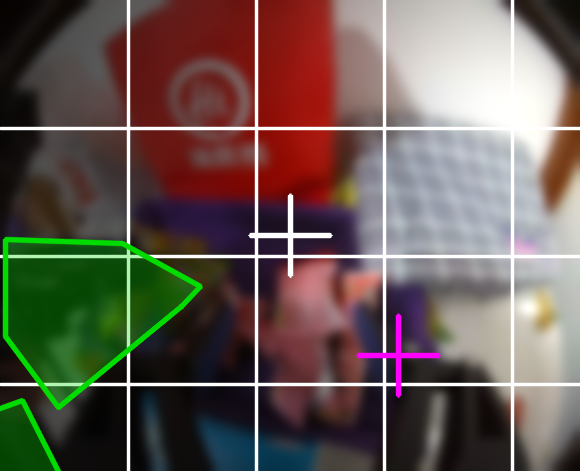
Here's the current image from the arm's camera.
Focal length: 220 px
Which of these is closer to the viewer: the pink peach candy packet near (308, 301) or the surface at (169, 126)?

The pink peach candy packet near (308, 301).

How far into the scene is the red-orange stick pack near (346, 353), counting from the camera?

14.5 cm.

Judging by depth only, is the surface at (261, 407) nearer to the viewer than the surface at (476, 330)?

Yes.

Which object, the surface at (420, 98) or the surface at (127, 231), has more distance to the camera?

The surface at (127, 231).

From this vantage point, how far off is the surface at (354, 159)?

23.1 cm.

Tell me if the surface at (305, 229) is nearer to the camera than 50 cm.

Yes.

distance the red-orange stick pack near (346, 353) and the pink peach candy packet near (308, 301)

4.8 cm.

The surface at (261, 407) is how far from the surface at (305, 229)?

18.0 cm.

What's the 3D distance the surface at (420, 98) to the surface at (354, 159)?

15.5 cm.

